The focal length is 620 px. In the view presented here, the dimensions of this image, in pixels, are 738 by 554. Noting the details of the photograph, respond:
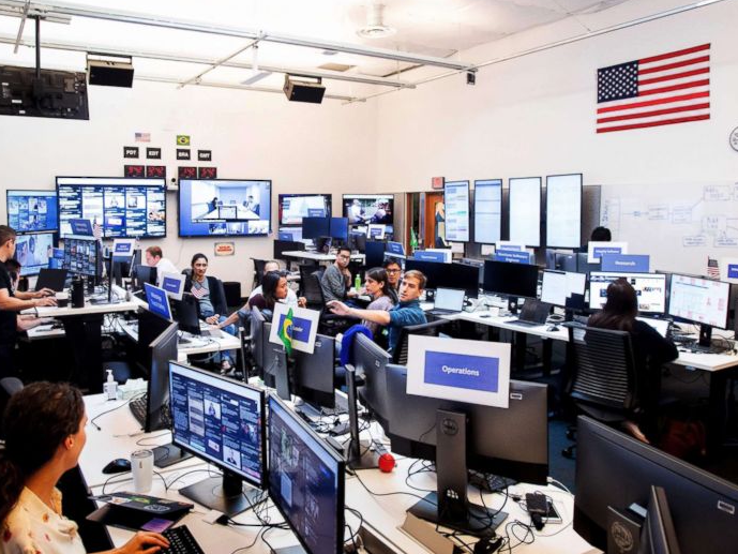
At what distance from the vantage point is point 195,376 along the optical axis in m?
2.38

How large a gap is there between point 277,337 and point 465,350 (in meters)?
1.28

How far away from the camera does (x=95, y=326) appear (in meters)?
5.64

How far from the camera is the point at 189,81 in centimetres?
973

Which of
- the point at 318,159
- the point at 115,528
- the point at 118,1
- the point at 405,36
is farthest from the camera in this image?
the point at 318,159

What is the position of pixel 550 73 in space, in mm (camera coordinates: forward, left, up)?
(8869, -2565, 2880)

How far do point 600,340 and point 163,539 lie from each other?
9.84ft

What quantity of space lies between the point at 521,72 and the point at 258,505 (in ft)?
27.8

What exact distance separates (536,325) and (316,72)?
6.99 metres

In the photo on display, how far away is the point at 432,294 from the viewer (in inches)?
301

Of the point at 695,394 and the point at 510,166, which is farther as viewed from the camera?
the point at 510,166

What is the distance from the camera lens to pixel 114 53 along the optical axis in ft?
23.1

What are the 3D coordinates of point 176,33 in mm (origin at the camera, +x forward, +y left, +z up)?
(8913, 2751, 3464)

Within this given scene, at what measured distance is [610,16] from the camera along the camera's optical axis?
8.03 meters

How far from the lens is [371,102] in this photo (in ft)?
41.7

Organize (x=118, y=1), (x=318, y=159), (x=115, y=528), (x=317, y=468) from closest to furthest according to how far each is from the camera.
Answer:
(x=317, y=468) < (x=115, y=528) < (x=118, y=1) < (x=318, y=159)

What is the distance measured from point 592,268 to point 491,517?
4763mm

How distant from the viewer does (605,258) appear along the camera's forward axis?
238 inches

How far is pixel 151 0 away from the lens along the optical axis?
7.50 metres

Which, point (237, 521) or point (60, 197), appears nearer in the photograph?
point (237, 521)

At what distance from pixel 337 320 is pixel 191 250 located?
6.36 meters

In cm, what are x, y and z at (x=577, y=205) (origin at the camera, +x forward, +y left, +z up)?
(828, -278, 95)
